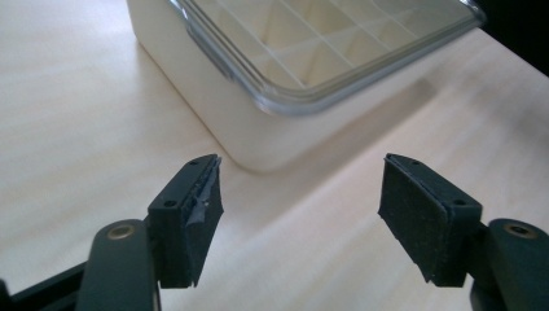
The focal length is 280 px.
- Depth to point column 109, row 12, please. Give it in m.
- 0.255 m.
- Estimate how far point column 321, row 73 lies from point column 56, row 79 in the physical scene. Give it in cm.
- 20.6 cm.
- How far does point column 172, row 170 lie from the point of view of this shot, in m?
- 0.191 m.
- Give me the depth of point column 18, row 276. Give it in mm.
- 139 mm.
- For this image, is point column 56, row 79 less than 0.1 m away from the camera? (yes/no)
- No.
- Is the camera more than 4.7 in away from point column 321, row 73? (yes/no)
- Yes.
